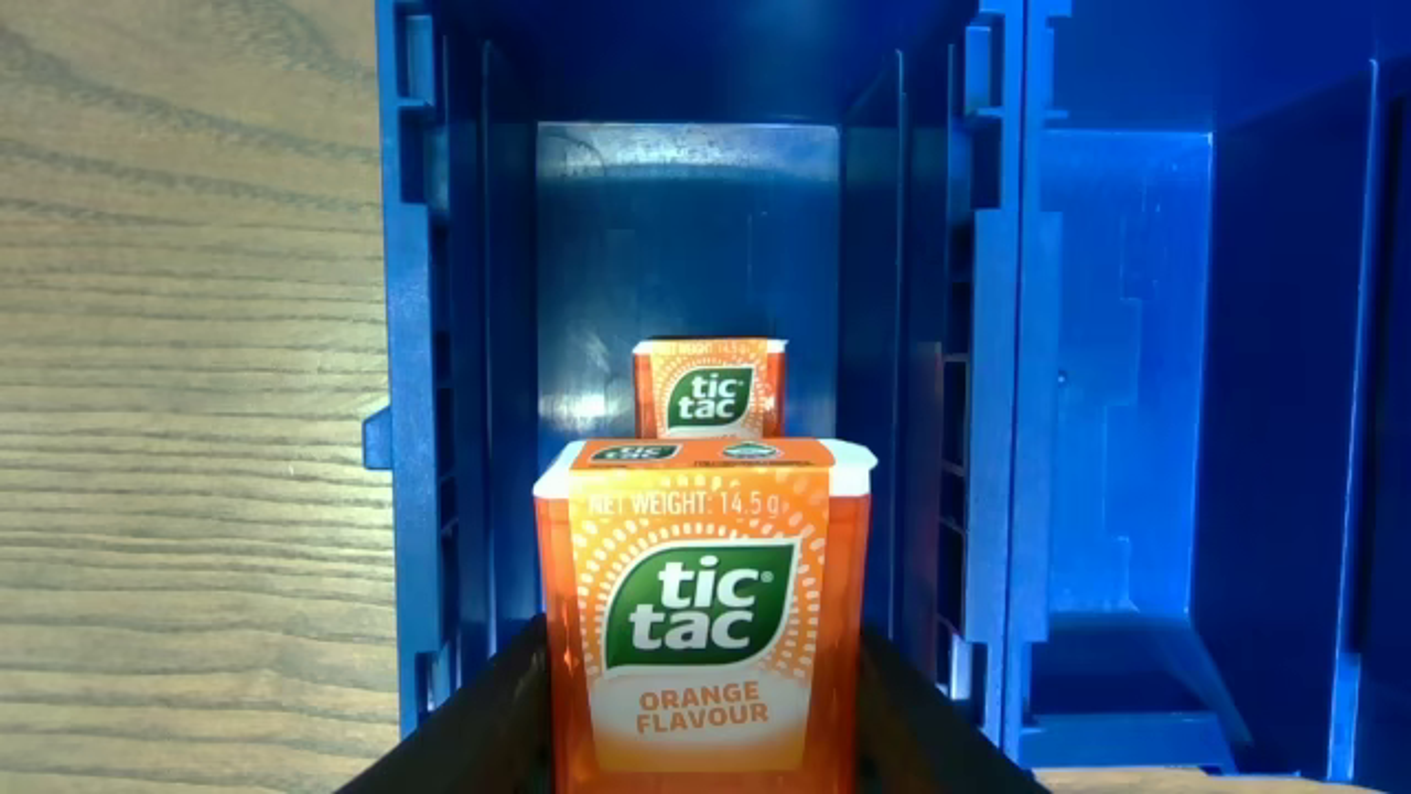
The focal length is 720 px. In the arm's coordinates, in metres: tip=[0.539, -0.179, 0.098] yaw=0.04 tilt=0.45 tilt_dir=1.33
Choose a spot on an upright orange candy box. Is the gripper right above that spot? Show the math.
Upright orange candy box: at (706, 629)
Spot straight below the gripper: (692, 663)
Gap right in the image ≈ 0.000 m
Gap up in the image ≈ 0.010 m
Image right, in the arm's axes = (cos(yaw), sin(yaw)) = (cos(0.04), sin(0.04)) = (0.999, 0.040)
Image up, in the arm's axes = (-sin(yaw), cos(yaw)) = (-0.040, 0.999)
Move = gap right × image right + gap up × image up = 0.000 × (0.999, 0.040) + 0.010 × (-0.040, 0.999) = (0.000, 0.010) m
New position = tip + move = (0.539, -0.179) + (0.000, 0.010) = (0.539, -0.169) m
Distance to move = √(0.000² + 0.010²) = 0.010 m
Lined up (within 0.02 m)? 0.010 < 0.02, so yes
